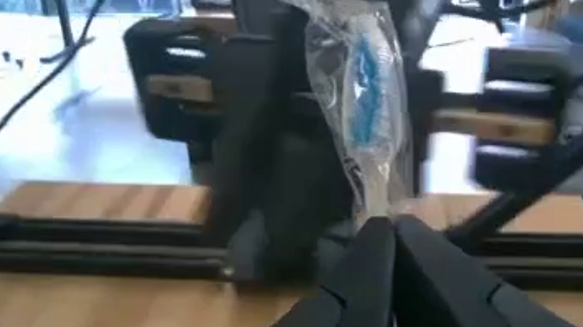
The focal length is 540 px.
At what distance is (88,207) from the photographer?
0.70 m

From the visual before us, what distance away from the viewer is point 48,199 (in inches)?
28.22

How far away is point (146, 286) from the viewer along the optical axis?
0.56m

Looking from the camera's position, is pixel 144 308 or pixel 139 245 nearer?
pixel 144 308

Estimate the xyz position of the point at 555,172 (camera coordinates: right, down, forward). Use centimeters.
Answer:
(23.3, 0.8, 44.9)

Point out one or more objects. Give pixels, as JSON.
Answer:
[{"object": "wrapped blue toothbrush", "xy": [369, 98]}]

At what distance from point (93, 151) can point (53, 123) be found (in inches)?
20.93

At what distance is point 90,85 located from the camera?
3.73m

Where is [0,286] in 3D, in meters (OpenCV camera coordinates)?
(-0.288, 0.122, 0.570)

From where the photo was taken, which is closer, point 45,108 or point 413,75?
point 413,75

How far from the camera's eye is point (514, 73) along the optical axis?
0.619 feet

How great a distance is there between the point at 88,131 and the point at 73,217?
255.5 cm

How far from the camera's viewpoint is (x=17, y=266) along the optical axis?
0.59 metres

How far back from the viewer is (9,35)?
4.44 meters

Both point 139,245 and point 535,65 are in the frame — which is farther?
point 139,245

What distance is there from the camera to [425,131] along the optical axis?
0.19 metres

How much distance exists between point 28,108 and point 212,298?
329.2cm

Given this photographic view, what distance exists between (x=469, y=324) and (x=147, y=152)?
2.81m
